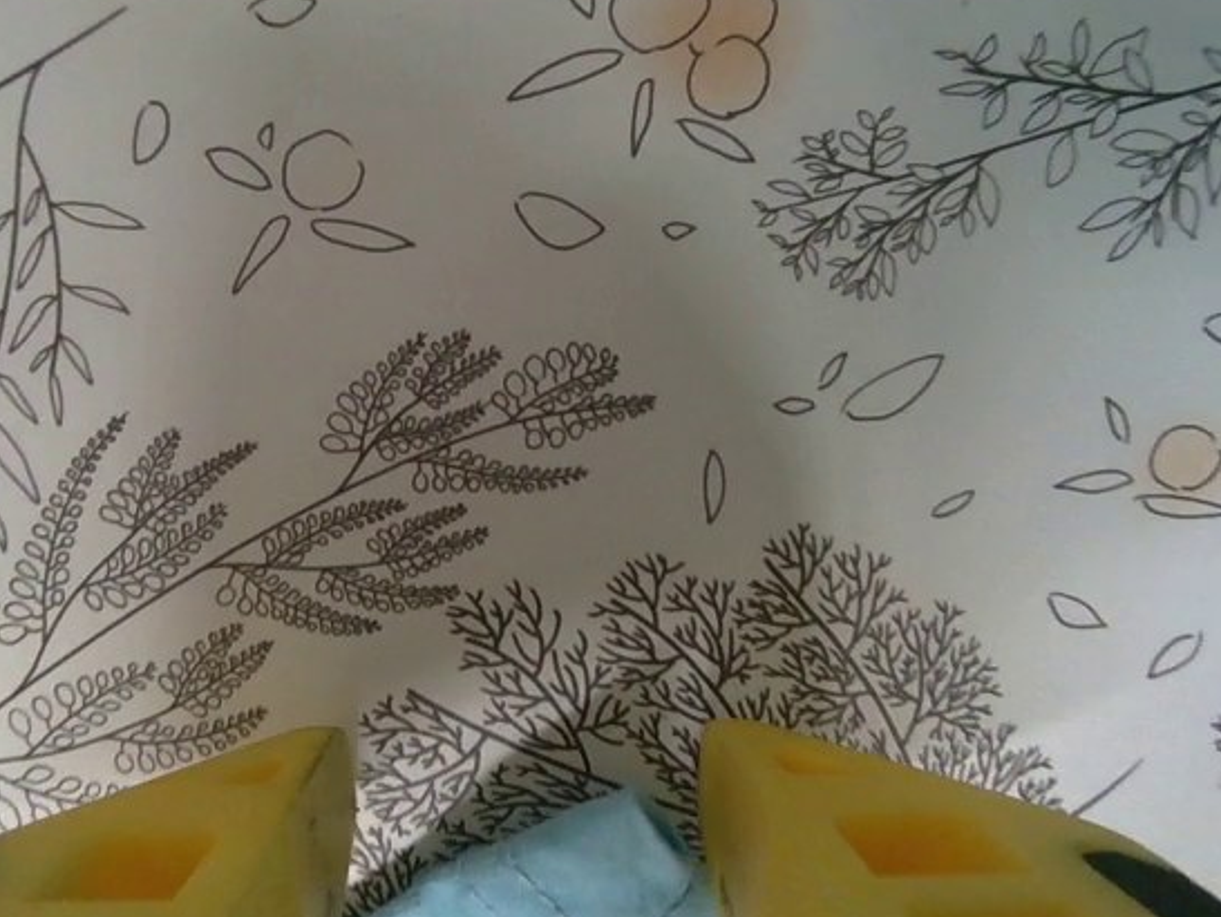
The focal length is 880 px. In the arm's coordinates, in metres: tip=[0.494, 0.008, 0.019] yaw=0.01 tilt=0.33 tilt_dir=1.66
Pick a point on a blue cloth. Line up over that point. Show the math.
Blue cloth: at (595, 889)
Where the gripper would land: (527, 752)
Offset right in the image ≈ 0.007 m
Offset up in the image ≈ -0.013 m
Image right, in the arm's axes = (cos(yaw), sin(yaw)) = (cos(0.01), sin(0.01)) = (1.000, 0.010)
Image up, in the arm's axes = (-sin(yaw), cos(yaw)) = (-0.010, 1.000)
Move = offset right · image right + offset up · image up = 0.007 · (1.000, 0.010) + (-0.013) · (-0.010, 1.000) = (0.007, -0.013) m
Goal = tip + move = (0.494, 0.008) + (0.007, -0.013) = (0.501, -0.005) m
Length of the move = √(0.007² + (-0.013)²) = 0.015 m
Lined up to begin with (within 0.02 m)? 0.015 < 0.02, so yes
